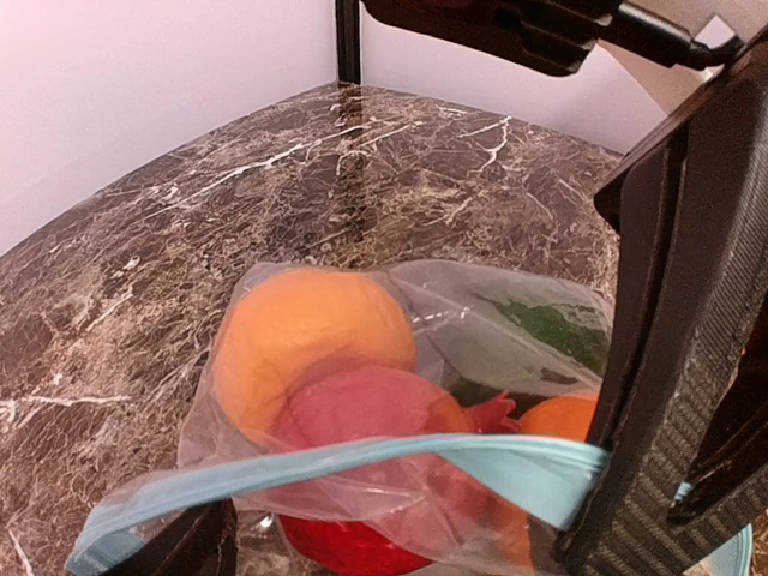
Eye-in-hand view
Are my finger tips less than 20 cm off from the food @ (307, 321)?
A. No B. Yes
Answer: B
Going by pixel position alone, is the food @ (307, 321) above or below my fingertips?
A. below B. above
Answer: B
